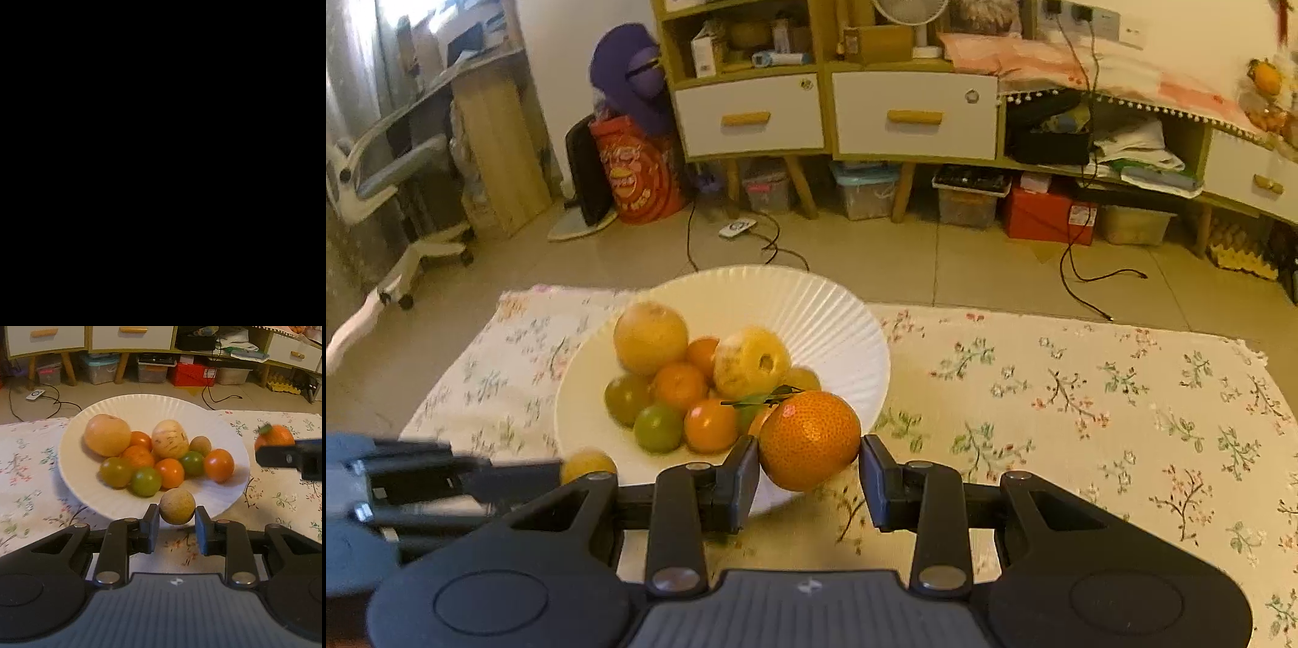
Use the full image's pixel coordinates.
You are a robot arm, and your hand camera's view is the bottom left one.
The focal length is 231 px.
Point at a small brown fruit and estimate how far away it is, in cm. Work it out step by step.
Location: (177, 506)
Edge pixels: (177, 487), (177, 525)
Size in the image = 525 - 487 = 38 px
Real size ≈ 2.6 cm
Distance from the camera = focal length · real size / size in the image = 231 · 2.6 / 38 = 15.8 cm
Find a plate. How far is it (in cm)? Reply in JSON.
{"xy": [223, 500], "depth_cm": 21.3}
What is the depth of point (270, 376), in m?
1.338
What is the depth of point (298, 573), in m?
0.056
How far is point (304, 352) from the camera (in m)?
1.165
